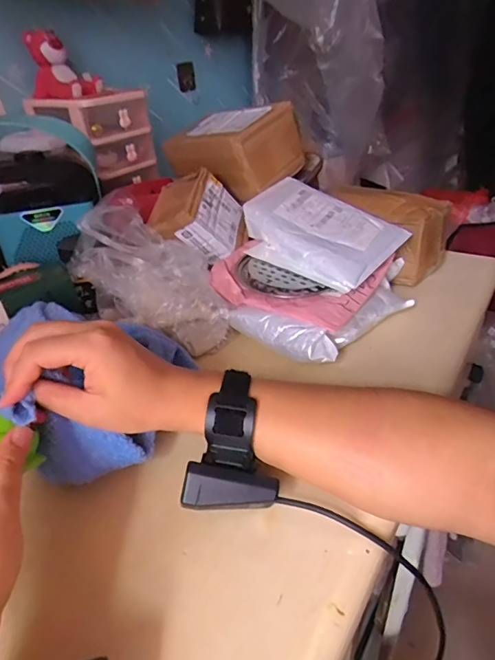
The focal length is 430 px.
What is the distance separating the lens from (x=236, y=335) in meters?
0.523

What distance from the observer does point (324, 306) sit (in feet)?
1.568

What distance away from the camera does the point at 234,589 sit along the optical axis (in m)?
0.292

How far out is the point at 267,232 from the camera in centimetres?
55.6

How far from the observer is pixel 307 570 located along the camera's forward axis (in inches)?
11.78

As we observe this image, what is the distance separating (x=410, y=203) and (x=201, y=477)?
1.496 feet

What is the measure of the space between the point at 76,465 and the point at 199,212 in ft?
1.110

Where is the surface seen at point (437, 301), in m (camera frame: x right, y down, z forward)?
(0.250, -0.038, 0.569)

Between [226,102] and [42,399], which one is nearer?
[42,399]

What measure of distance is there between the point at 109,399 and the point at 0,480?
79 millimetres

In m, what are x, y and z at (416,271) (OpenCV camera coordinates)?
(0.230, -0.079, 0.589)

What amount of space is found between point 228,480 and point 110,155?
579 millimetres

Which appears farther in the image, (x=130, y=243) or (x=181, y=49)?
(x=181, y=49)

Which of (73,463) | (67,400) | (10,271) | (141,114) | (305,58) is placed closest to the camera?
(67,400)

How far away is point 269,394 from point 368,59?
0.727 m

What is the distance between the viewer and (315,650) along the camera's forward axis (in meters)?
0.263

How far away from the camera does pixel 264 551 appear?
0.312m

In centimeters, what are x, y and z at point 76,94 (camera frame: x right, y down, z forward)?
(-25.1, -34.6, 63.5)

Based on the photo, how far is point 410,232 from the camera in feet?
1.832

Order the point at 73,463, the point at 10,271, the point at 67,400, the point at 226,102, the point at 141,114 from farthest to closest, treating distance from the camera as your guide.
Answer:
1. the point at 226,102
2. the point at 141,114
3. the point at 10,271
4. the point at 73,463
5. the point at 67,400

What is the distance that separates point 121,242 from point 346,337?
11.79 inches

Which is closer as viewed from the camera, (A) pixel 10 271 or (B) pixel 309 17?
(A) pixel 10 271

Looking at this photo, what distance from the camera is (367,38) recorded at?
732 mm
